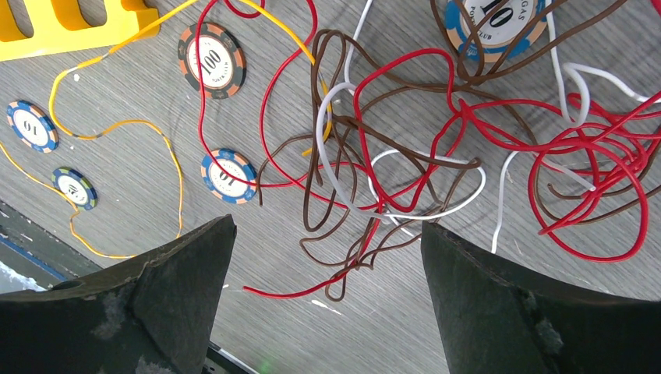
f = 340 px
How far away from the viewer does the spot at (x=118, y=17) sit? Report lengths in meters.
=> Looks like 0.168 m.
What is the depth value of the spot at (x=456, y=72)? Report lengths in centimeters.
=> Around 15.3 cm.
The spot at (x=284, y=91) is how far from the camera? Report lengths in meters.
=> I'd say 0.182 m.
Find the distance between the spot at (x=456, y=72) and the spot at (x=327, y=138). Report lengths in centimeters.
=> They're about 7.3 cm apart.
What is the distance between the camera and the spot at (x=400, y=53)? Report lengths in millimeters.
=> 156 mm, roughly.
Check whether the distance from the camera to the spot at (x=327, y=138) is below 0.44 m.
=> Yes.
